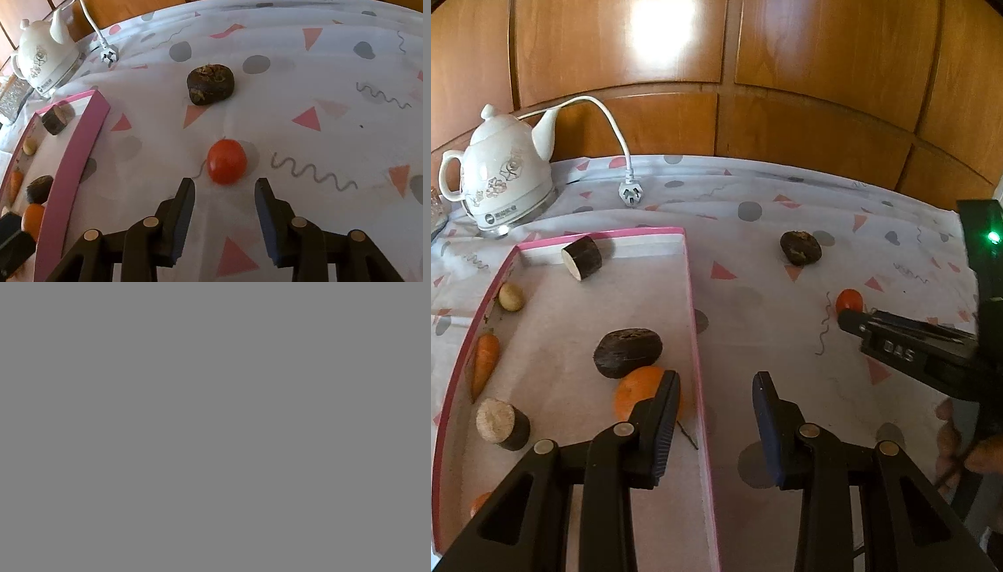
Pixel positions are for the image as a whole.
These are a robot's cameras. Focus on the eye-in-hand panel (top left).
1. What gripper opening do I need for the red tomato at [227, 162]? Reply in plain English.
From the image, the width of the red tomato at [227, 162] is estimated at 2.7 cm.
2. The patterned tablecloth at [344, 96] from the red tomato at [227, 162], distance? Reply in plain English.
Between the patterned tablecloth at [344, 96] and the red tomato at [227, 162], the distance is 12.6 cm.
3. between the red tomato at [227, 162] and the patterned tablecloth at [344, 96] which is further from camera
Reply in plain English.
Comparing the patterned tablecloth at [344, 96] and the red tomato at [227, 162], the more distant object is the patterned tablecloth.
